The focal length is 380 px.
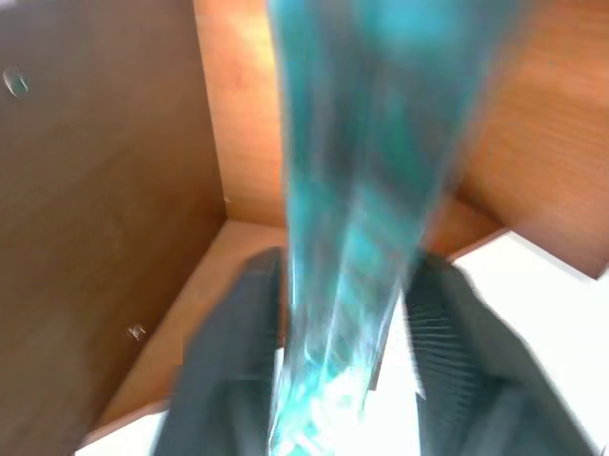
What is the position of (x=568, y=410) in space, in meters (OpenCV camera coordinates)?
(0.045, 0.031, 0.062)

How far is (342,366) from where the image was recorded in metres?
0.095

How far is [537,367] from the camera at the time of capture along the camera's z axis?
6.5cm

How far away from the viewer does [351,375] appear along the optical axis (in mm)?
97

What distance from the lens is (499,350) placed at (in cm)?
6.5

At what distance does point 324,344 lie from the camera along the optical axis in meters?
0.090

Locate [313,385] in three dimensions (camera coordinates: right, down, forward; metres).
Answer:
(0.002, 0.042, 0.100)

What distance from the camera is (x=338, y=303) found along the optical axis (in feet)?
0.265

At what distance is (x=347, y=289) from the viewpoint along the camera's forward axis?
0.258 feet

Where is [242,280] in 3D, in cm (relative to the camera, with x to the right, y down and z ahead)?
(-1.3, 1.1, 7.7)

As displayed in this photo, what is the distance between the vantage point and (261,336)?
0.218 ft

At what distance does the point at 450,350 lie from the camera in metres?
0.070
